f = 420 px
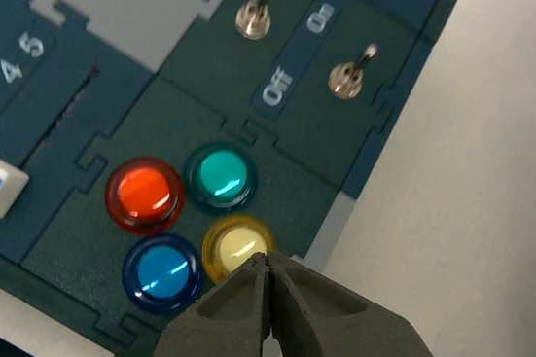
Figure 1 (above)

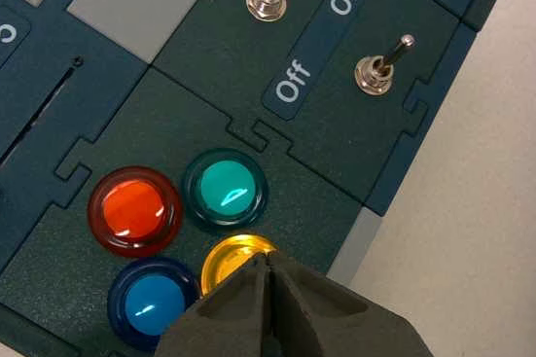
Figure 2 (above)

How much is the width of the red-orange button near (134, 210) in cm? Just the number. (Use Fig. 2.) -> 3.3
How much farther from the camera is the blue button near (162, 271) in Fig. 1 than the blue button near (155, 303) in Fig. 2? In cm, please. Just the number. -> 2.5
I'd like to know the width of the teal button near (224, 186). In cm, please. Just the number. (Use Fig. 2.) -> 3.1
